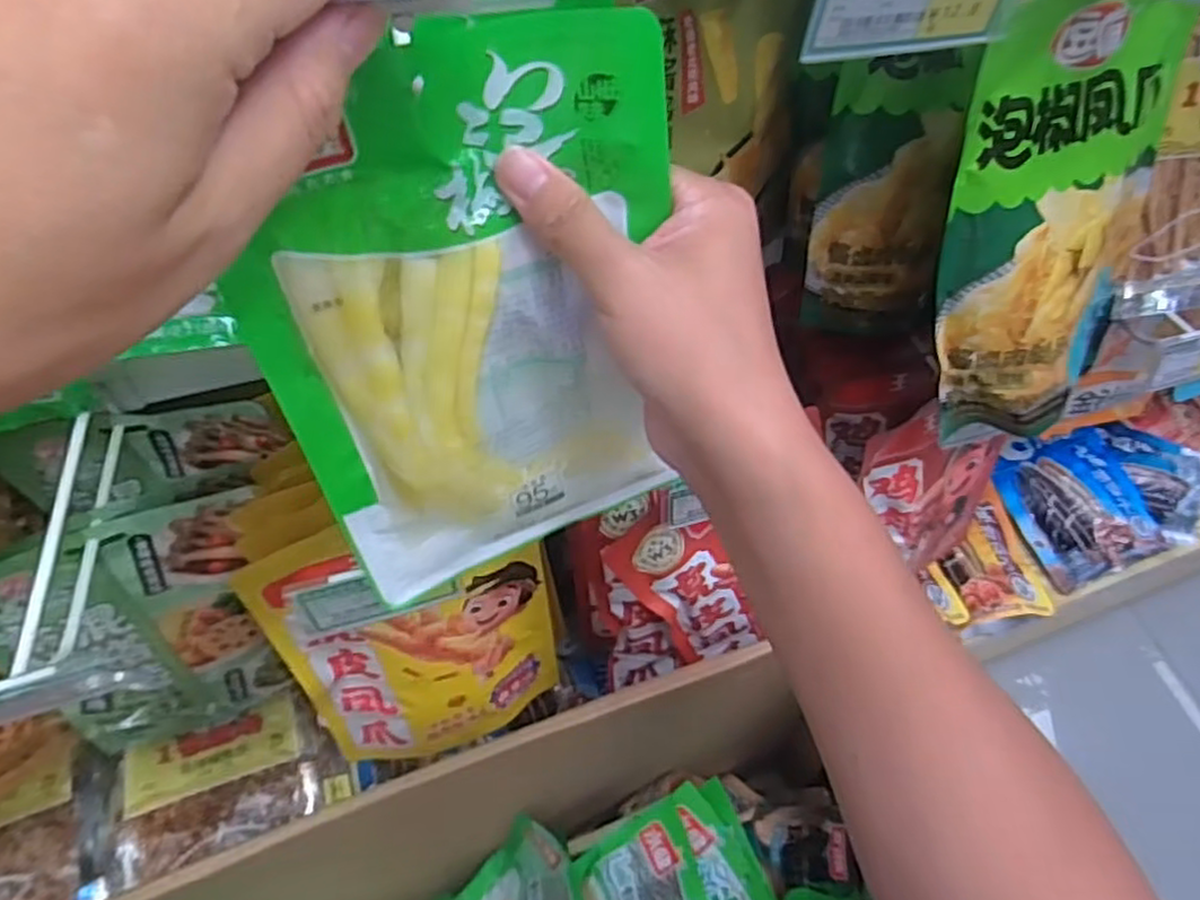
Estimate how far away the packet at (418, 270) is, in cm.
29.5
